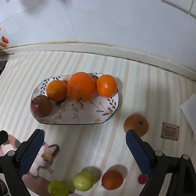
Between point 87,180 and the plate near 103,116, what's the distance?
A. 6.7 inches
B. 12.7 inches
A
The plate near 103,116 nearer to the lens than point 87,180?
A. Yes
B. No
B
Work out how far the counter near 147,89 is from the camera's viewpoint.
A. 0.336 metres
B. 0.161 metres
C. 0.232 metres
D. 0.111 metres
A
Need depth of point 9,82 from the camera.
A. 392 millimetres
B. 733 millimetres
A
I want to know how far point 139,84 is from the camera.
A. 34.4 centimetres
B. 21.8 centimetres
A
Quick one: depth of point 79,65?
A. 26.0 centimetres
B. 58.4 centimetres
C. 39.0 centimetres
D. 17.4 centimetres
C
